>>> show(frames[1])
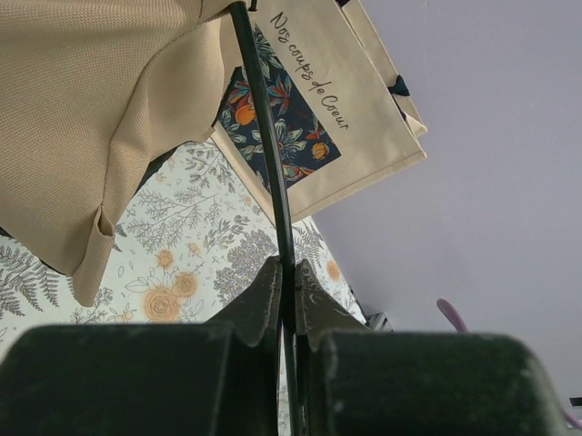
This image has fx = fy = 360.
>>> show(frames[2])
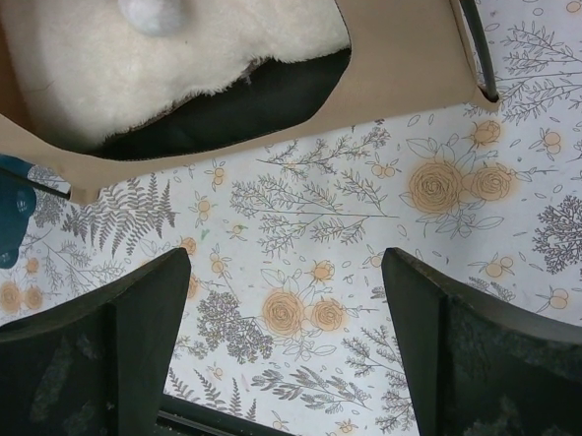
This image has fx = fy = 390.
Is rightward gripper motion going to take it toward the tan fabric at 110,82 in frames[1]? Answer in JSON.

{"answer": false}

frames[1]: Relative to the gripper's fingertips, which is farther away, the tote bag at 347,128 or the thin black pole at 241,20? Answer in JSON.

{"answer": "tote bag"}

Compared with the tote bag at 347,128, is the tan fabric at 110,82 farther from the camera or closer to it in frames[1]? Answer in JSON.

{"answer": "closer"}

